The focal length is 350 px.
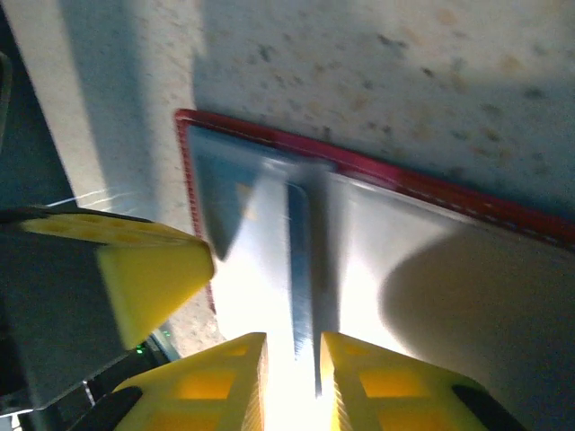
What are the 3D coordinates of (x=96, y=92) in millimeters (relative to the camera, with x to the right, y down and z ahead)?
(-133, -87, 241)

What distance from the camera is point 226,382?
0.07 metres

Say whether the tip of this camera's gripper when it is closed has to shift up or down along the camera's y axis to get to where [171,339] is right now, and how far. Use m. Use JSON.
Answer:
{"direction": "down", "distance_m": 0.084}

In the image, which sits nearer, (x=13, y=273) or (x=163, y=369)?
(x=163, y=369)

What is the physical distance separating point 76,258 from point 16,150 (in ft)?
1.85

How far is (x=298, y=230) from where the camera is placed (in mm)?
94

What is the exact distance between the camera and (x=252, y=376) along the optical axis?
0.221 feet

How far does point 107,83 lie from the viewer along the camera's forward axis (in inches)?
8.41

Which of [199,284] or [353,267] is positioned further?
[199,284]

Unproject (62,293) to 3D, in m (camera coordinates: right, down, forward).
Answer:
(-0.069, 0.022, 0.106)

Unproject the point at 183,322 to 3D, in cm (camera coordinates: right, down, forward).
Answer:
(-8.3, 8.2, 27.7)

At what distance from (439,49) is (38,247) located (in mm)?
116

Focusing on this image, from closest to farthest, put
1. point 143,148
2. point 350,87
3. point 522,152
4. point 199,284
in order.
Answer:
1. point 522,152
2. point 350,87
3. point 199,284
4. point 143,148

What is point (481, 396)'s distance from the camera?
0.06 metres

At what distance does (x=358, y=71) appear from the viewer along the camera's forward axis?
7.4 centimetres

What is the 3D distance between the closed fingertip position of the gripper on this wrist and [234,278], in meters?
0.05

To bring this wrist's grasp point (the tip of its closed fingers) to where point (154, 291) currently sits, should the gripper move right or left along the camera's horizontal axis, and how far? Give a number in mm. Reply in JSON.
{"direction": "left", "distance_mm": 46}

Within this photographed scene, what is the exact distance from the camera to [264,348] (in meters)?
0.08

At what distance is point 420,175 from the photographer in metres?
0.07

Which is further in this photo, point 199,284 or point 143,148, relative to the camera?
point 143,148

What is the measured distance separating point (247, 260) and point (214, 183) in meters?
0.03

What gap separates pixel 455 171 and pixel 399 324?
0.04m

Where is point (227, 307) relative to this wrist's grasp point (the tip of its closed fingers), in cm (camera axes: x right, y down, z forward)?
(-2.9, 0.5, 6.5)

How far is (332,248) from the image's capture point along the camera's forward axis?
89mm

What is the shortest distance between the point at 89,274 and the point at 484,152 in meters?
0.11

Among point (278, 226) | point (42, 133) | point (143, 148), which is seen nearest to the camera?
point (278, 226)

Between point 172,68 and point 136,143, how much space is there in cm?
8.6
